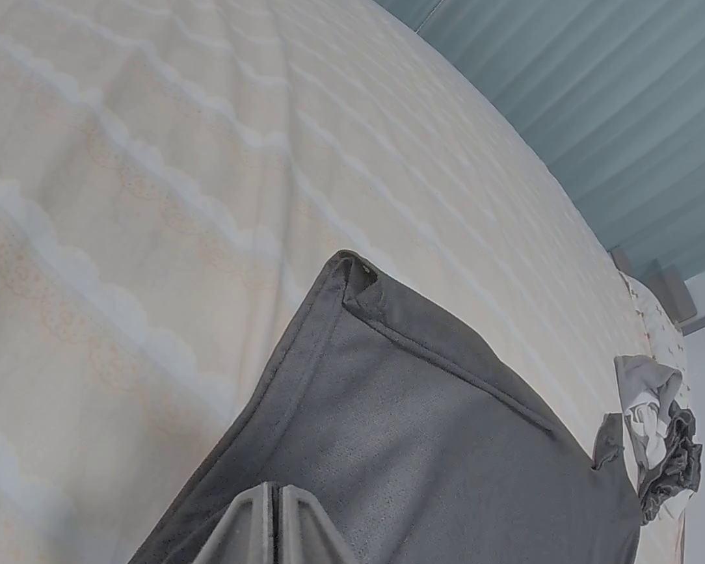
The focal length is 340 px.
- range to the surface at x=541, y=337: 37.8 cm.
- the surface at x=205, y=221 compared to the surface at x=15, y=205, nearer: The surface at x=15, y=205.
- the surface at x=160, y=514 depth value: 9.2 cm.
